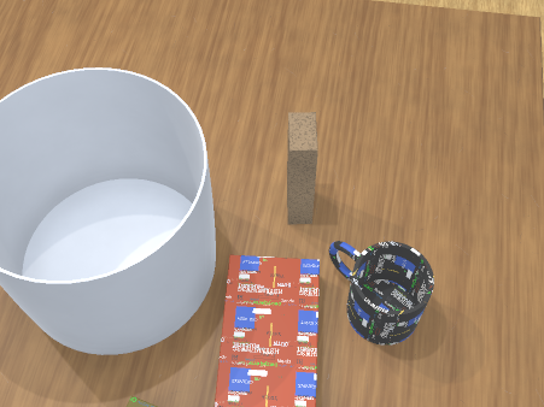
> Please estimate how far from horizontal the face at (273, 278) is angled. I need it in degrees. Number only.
0
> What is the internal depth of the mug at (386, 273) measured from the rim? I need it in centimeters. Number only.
8.4
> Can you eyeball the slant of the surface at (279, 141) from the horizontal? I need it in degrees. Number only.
0
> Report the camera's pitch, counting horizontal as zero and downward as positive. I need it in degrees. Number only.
59
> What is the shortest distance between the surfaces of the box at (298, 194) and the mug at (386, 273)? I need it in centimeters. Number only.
5.6
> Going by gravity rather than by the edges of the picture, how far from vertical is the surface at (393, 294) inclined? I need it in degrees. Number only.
90
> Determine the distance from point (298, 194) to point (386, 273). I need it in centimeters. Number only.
13.0
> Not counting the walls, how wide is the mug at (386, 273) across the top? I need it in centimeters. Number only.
7.1
